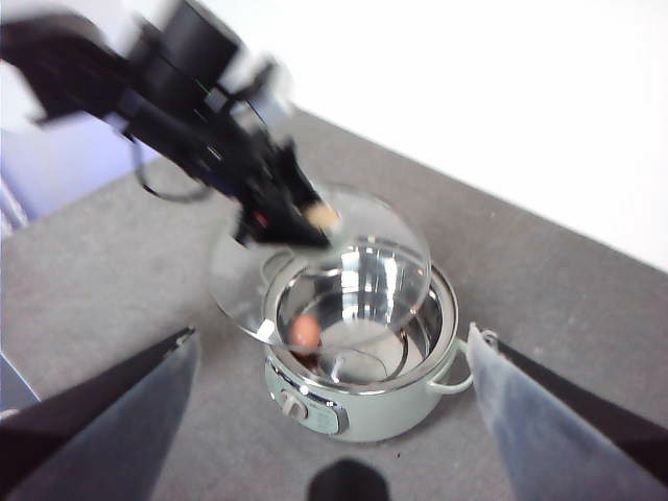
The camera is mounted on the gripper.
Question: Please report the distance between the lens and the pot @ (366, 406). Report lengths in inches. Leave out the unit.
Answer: 19.8

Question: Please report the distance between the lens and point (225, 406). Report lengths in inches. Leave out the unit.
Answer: 24.4

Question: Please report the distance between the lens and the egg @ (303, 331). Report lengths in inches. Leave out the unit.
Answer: 24.1

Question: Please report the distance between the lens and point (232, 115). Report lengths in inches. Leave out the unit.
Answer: 17.3

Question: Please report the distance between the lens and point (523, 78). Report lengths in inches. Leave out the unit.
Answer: 29.8

